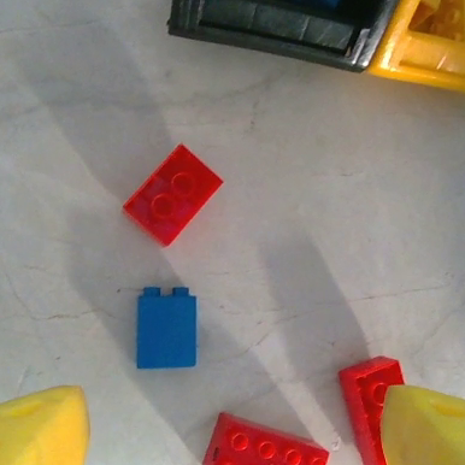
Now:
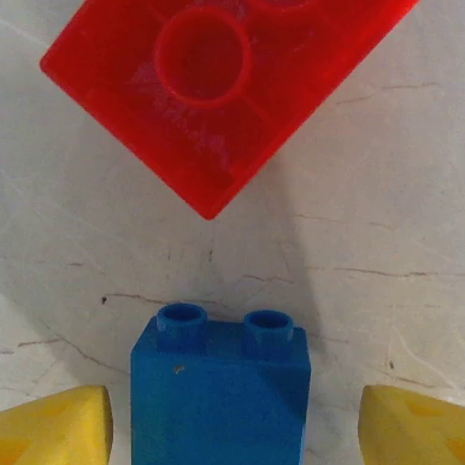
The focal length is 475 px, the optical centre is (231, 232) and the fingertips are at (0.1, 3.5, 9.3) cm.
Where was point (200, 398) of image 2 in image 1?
[160, 313]
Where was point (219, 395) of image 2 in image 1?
[167, 312]
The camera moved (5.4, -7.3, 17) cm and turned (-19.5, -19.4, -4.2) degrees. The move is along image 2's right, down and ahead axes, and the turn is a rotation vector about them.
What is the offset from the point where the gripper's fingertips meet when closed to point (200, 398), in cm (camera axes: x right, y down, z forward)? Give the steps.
Match in image 1: (160, 313)
Lens distortion: small
Corrected for the turn = (160, 313) rotated by (19.5, 19.4, 4.2) degrees = (324, 149)
Shift in y = 149 − 398 = -249 px
Pixels from centre = 149 − 232 = -83 px
Depth = (focal length × move down − pixels from centre × move ahead) / shift = (475 × (-7.3) − (-83) × 17) / (-249) = (-3467.5 − (-1411)) / (-249) = -2056.5 / (-249) = 8.3 cm
Right of the camera = (x − centre x) × depth / focal length = (200 − 231) × 8.3 / 475 = -0.5 cm
Down from the camera = (y − centre y) × depth / focal length = (398 − 232) × 8.3 / 475 = 2.9 cm
From the fingertips = (right, down, depth) − fingertips = (-0.5, 2.9, 8.3) − (0.1, 3.5, 9.3) = (-0.6, -0.6, -1.0) cm
Between the fingers? maybe
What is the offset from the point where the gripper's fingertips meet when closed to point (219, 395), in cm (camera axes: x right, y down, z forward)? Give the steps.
Match in image 1: (167, 312)
Lens distortion: small
Corrected for the turn = (167, 312) rotated by (19.5, 19.4, 4.2) degrees = (331, 148)
Shift in y = 148 − 395 = -247 px
Pixels from centre = 148 − 232 = -84 px
Depth = (focal length × move down − pixels from centre × move ahead) / shift = (475 × (-7.3) − (-84) × 17) / (-247) = (-3467.5 − (-1428)) / (-247) = -2039.5 / (-247) = 8.3 cm
Right of the camera = (x − centre x) × depth / focal length = (219 − 231) × 8.3 / 475 = -0.2 cm
Down from the camera = (y − centre y) × depth / focal length = (395 − 232) × 8.3 / 475 = 2.8 cm
From the fingertips = (right, down, depth) − fingertips = (-0.2, 2.8, 8.3) − (0.1, 3.5, 9.3) = (-0.3, -0.7, -1.0) cm
Between the fingers? maybe
